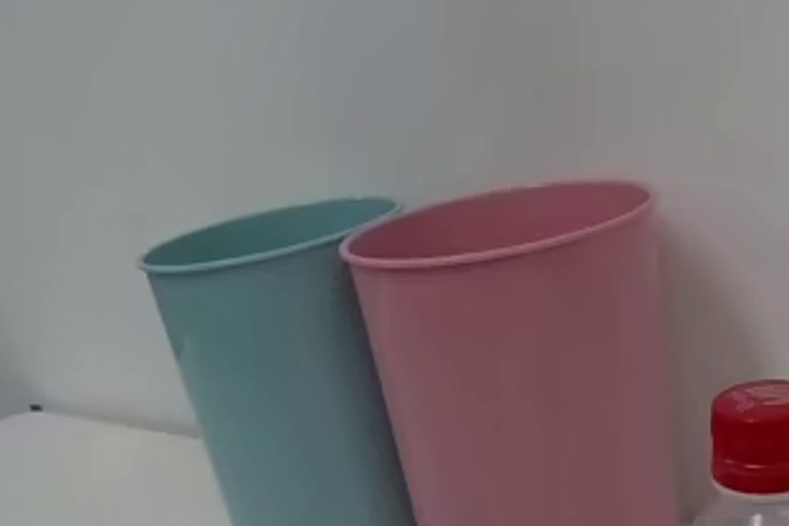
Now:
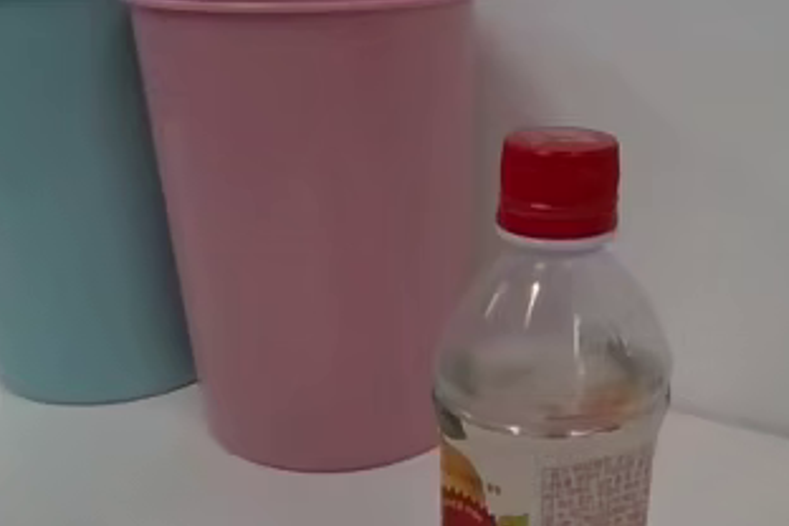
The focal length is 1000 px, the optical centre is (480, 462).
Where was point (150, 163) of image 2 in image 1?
[372, 382]
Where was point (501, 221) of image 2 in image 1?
[717, 476]
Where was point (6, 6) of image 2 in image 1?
[245, 272]
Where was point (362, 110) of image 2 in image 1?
[563, 329]
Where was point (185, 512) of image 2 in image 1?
out of view
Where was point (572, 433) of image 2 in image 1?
out of view
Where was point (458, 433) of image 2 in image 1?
out of view
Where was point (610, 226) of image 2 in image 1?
out of view
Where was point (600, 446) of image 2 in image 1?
out of view
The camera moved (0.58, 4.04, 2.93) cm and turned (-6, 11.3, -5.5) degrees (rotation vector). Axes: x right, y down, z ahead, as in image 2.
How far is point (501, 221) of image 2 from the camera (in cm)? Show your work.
Same point in image 1: (717, 476)
Lens distortion: small
Corrected for the turn = (717, 476) rotated by (6, -11.3, 5.5) degrees = (519, 385)
Shift in y = 385 − 221 = 164 px
Pixels from centre = 385 − 462 = -77 px
Depth = (focal length × move down − pixels from centre × move ahead) / shift = (1000 × 4.04 − (-77) × 2.93) / 164 = (4040 − (-225.61)) / 164 = 4265.61 / 164 = 26.0 cm
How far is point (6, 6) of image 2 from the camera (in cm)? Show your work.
Same point in image 1: (245, 272)
Lens distortion: too large to triangulate
Depth by eye ≈ 46.5 cm
